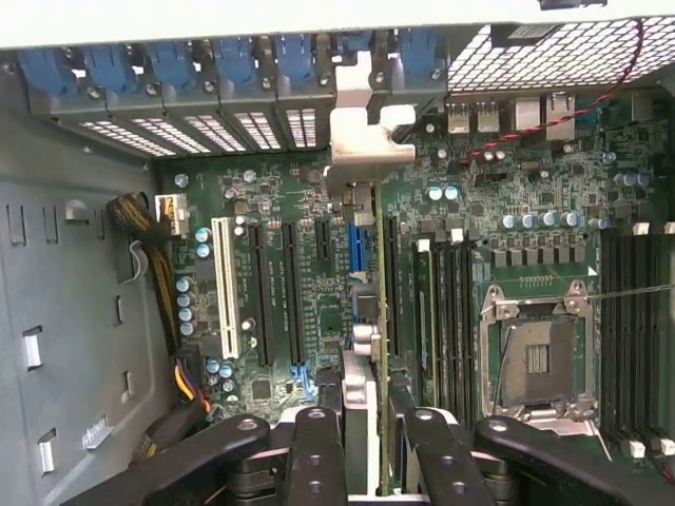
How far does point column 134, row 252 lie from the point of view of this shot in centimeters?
20.8

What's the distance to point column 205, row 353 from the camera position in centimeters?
26.1

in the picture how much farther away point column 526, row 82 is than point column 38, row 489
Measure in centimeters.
7.2

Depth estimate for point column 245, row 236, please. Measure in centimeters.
25.7

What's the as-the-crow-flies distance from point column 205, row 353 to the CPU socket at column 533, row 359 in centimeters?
21.2

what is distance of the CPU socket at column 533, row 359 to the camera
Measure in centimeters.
27.1

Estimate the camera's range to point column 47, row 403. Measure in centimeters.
14.8

